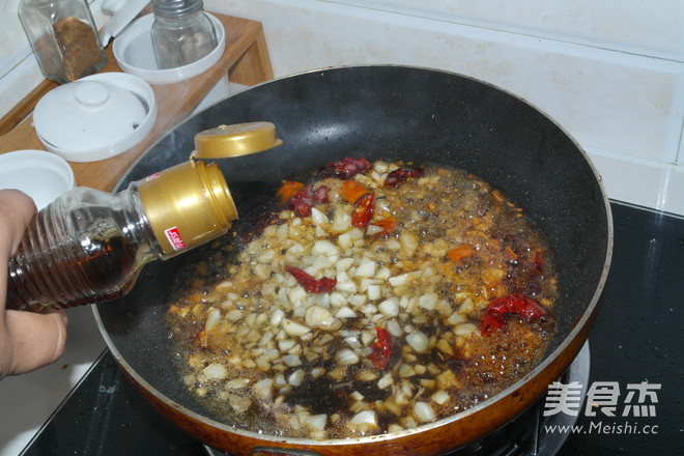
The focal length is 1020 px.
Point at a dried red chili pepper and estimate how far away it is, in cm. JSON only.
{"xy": [510, 309], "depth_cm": 65.7}
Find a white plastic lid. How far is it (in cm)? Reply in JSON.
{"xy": [95, 116], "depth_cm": 72.3}
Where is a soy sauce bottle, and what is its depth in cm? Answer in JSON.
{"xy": [127, 226], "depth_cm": 55.7}
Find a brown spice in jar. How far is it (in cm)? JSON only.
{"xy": [77, 47], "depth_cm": 76.3}
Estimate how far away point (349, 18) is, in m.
0.783
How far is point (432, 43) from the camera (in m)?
0.770
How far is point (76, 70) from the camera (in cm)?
77.0
